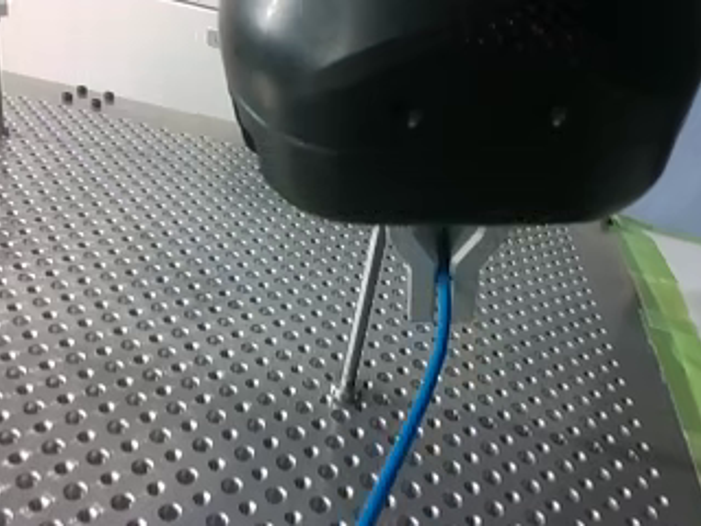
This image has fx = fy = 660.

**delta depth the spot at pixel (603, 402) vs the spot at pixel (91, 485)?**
11.1 cm.

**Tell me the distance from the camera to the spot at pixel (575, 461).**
34.6 cm.

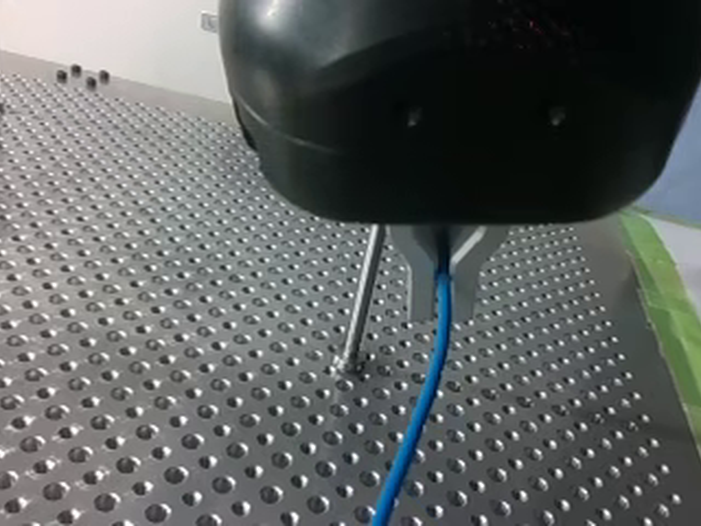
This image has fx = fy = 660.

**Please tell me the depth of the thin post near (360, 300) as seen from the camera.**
34.3 cm.

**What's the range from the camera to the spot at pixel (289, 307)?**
40.6 cm.

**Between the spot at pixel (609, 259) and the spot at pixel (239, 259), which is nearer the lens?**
The spot at pixel (239, 259).

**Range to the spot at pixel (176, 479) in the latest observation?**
28.1 cm.

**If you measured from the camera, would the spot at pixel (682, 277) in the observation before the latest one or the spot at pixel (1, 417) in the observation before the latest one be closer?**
The spot at pixel (1, 417) in the observation before the latest one.

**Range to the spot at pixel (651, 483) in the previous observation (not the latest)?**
34.1 cm.

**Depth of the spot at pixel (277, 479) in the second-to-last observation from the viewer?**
30.4 cm.

